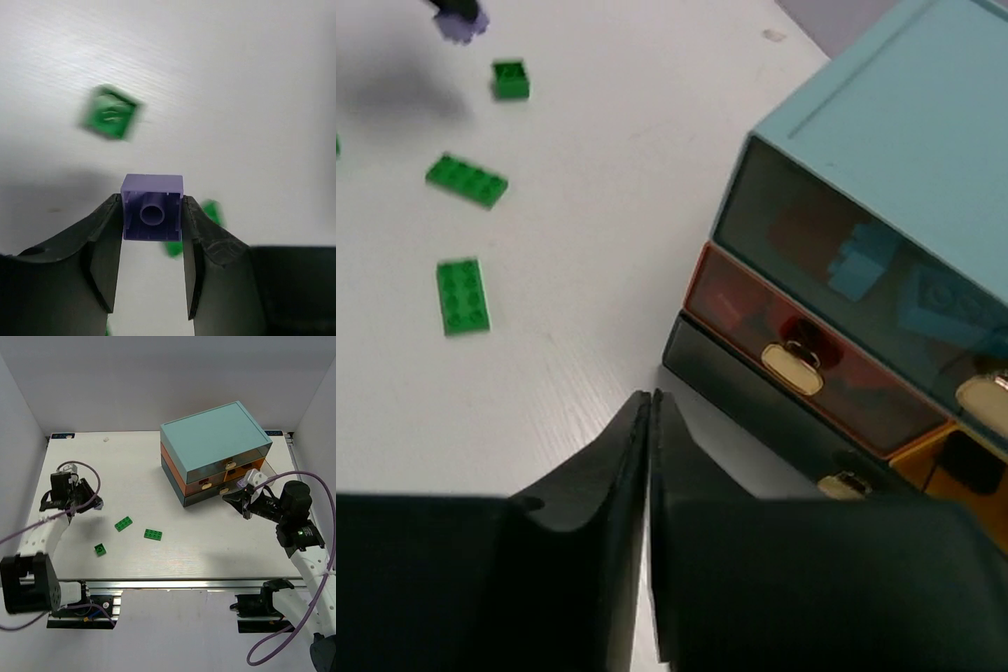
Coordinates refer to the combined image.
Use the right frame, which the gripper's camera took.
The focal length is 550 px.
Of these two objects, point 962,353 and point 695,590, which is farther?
point 962,353

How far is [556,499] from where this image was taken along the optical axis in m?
0.08

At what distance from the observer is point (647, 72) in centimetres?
62.1

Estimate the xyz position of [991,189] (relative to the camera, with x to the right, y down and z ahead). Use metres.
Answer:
(0.151, -0.069, 0.256)

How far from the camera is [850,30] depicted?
2.193ft

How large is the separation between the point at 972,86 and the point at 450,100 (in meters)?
0.46

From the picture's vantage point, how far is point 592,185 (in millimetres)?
521

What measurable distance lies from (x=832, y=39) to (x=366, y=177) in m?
0.57

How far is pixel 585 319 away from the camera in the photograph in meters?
0.45

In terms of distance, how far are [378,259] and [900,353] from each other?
39.2 centimetres

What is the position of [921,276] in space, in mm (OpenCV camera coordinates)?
(109, -26, 237)

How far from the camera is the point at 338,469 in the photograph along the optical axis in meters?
0.36

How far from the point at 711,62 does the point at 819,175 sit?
1.609 feet

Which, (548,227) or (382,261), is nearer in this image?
(382,261)

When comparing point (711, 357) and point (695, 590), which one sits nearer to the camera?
point (695, 590)

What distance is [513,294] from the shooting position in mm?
445

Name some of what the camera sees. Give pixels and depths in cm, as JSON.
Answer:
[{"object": "top teal drawer", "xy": [885, 266], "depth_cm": 24.6}, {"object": "orange drawer", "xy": [815, 350], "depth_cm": 31.5}]

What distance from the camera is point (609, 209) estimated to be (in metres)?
0.51
